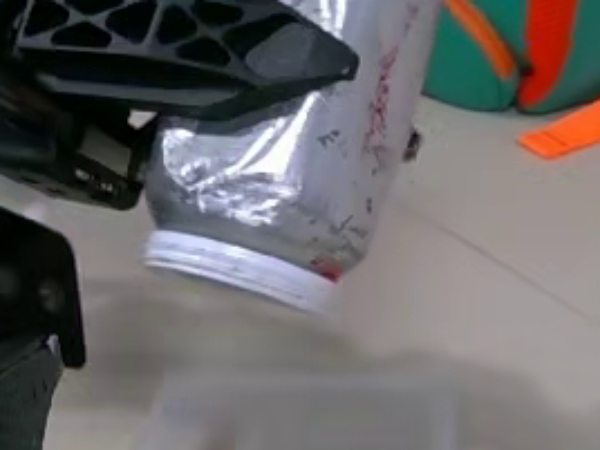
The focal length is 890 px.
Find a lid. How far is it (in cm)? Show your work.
Pixel: (175, 251)
Opposite edges: (149, 243), (334, 297)
Span in pixels = √((334 − 149)² + (297 − 243)²) = 193 px
Actual span ≈ 4.3 cm
Depth = focal length × actual span ÷ span in pixels = 890 × 4.3 ÷ 193 = 19.8 cm
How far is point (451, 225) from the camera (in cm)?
45.4
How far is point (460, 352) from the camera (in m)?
0.37
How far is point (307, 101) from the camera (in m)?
0.19
